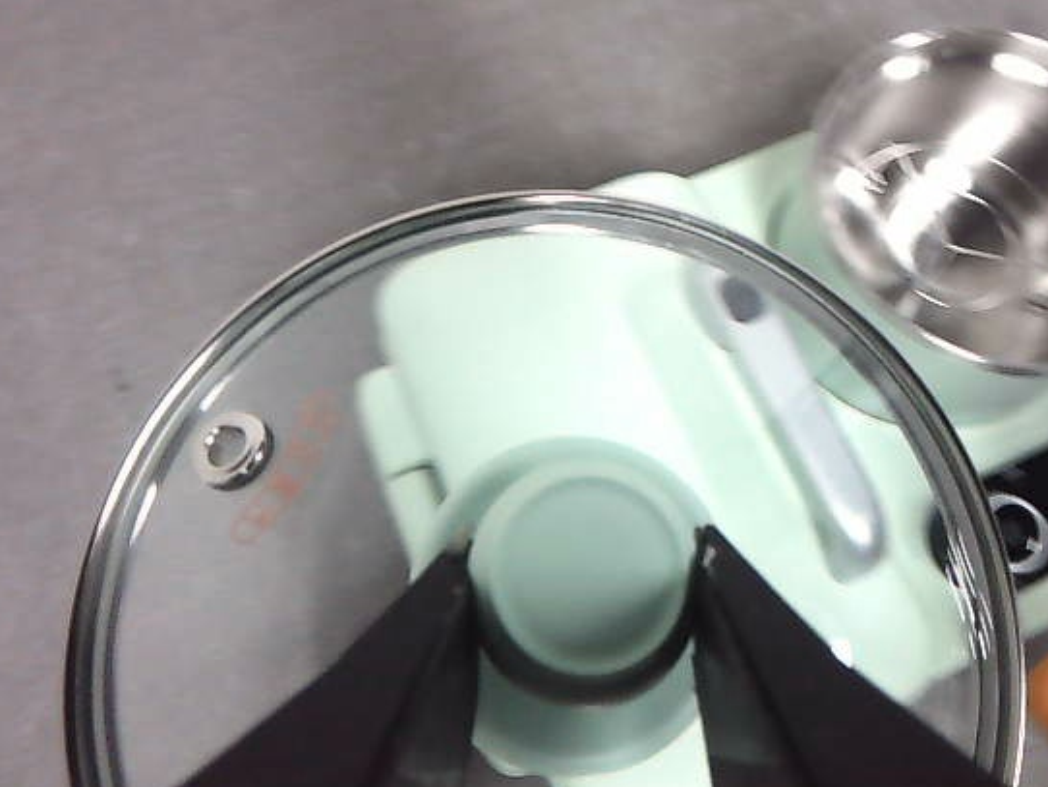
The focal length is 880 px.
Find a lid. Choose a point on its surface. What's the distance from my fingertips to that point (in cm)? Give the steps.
Where the fingertips would meet: pixel (592, 561), depth ≈ 12.3 cm
Lid: pixel (552, 383), depth ≈ 38.1 cm
Forward = object depth - fingertip depth = 38.1 - 12.3 = 25.8 cm
Right of the fingertips ≈ -1.5 cm
Down from the fingertips ≈ -1.5 cm
Total distance = √(forward² + right² + down²) = √(25.8² + (-1.5)² + (-1.5)²) = 25.9 cm
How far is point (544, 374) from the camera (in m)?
0.383
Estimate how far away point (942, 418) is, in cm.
17.0
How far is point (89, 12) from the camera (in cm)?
54.4
